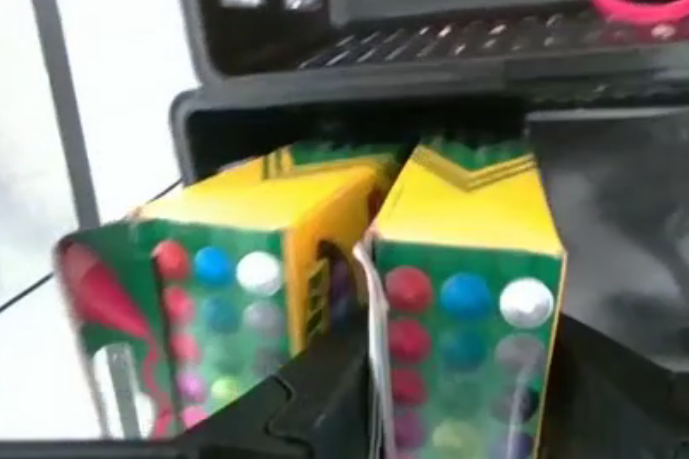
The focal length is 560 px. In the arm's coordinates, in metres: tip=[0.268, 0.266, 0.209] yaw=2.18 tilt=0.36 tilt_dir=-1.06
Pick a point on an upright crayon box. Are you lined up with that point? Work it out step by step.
Upright crayon box: pixel (464, 320)
Spot straight below the gripper: (459, 335)
Offset right in the image ≈ 0.006 m
Offset up in the image ≈ 0.016 m
Image right, in the arm's axes = (cos(yaw), sin(yaw)) = (cos(2.18), sin(2.18)) = (-0.572, 0.820)
Image up, in the arm's axes = (-sin(yaw), cos(yaw)) = (-0.820, -0.572)
Move = offset right × image right + offset up × image up = 0.006 × (-0.572, 0.820) + 0.016 × (-0.820, -0.572) = (-0.017, -0.004) m
Target = tip + move = (0.268, 0.266) + (-0.017, -0.004) = (0.251, 0.262) m
Length of the move = √((-0.017)² + (-0.004)²) = 0.017 m
Lined up (within 0.02 m)? 0.017 < 0.02, so yes
